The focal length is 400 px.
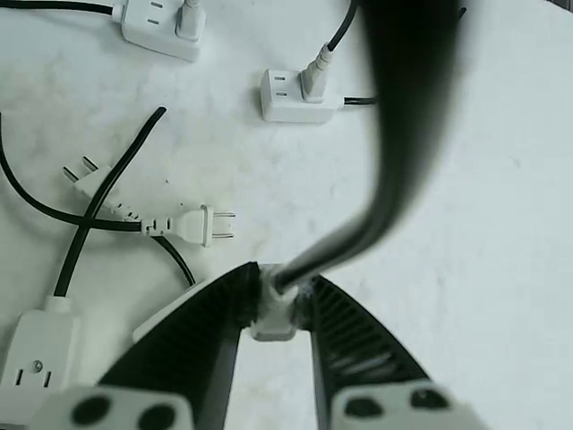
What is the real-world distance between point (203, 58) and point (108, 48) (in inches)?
2.30

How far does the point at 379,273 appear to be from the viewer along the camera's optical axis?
0.821 ft

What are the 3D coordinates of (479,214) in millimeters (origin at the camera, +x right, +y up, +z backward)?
(127, 0, -279)

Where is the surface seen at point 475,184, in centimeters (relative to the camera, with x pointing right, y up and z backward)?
(12.8, 2.2, -28.6)

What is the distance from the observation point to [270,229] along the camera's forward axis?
244 millimetres

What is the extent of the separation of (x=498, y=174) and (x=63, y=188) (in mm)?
284

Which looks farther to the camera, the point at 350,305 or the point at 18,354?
the point at 18,354

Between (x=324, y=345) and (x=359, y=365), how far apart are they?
0.010 meters

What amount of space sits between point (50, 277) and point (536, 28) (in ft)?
1.350

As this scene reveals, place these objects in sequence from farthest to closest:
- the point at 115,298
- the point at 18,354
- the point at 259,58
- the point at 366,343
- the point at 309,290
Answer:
the point at 259,58
the point at 115,298
the point at 18,354
the point at 309,290
the point at 366,343

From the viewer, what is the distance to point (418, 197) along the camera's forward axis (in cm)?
27.2

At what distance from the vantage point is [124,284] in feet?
0.713

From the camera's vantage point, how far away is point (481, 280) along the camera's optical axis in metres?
0.264

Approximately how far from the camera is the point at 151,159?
0.789 ft

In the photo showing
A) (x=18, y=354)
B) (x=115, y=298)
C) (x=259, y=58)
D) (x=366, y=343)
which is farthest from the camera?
(x=259, y=58)

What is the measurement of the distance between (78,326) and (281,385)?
4.21 inches

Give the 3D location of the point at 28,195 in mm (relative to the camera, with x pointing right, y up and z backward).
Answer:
(-139, 10, -211)

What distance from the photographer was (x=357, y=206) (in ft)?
0.856

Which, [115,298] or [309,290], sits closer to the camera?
[309,290]

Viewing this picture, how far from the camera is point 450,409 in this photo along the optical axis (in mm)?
73

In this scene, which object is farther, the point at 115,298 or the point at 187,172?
the point at 187,172

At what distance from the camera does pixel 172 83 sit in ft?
0.846

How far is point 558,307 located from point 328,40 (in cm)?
24.3
